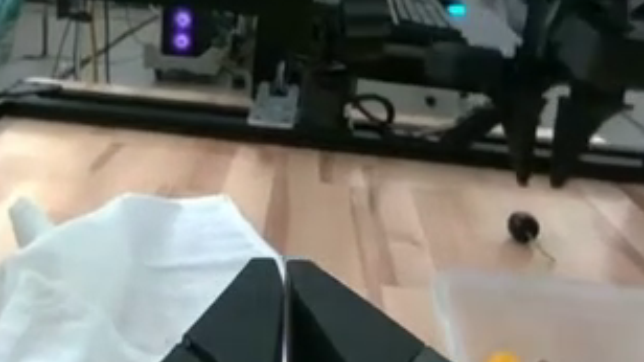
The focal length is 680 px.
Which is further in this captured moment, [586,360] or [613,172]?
[613,172]

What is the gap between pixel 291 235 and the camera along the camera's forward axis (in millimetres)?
549

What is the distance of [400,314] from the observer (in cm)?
46.3

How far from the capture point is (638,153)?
789 millimetres

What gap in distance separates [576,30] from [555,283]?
0.555 ft

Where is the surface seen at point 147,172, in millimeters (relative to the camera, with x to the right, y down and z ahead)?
(-166, -8, 625)

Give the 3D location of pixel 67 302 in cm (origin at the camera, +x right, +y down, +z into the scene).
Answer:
(-14.0, 6.7, 35.7)

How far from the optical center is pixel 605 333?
438mm

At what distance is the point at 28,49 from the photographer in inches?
126.94

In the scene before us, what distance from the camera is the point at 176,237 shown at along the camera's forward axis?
50.4 centimetres

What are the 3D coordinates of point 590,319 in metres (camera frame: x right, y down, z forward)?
(0.159, 0.083, 0.435)

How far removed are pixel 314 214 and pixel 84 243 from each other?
239 mm

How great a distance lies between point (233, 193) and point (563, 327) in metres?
0.29

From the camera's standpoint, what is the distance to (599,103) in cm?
52.1

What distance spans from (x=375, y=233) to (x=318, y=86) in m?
0.23

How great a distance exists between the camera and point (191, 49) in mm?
3378

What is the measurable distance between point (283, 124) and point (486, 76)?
28.7cm

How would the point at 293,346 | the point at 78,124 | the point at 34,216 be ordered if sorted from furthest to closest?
the point at 78,124 → the point at 34,216 → the point at 293,346

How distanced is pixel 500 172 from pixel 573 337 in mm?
321

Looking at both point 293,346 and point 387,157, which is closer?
point 293,346

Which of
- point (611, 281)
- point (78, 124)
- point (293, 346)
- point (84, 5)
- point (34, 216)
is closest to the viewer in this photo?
point (293, 346)

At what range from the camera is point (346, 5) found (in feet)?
2.22

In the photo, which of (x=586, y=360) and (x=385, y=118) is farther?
(x=385, y=118)
